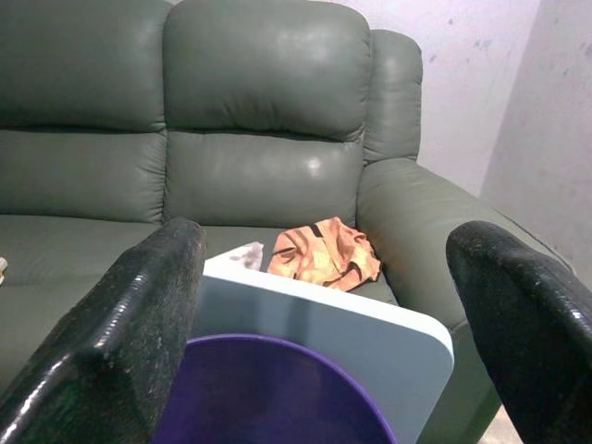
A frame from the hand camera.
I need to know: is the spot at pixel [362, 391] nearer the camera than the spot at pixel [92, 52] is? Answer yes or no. Yes.
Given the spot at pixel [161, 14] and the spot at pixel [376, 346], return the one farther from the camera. The spot at pixel [161, 14].
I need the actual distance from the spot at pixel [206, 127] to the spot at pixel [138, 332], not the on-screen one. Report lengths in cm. 99.0 centimetres.
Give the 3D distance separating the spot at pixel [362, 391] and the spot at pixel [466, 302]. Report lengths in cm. 28.6 centimetres.
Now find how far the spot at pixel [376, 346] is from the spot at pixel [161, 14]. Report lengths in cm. 99.3 centimetres.
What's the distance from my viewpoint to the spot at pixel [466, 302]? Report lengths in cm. 9.3 centimetres.
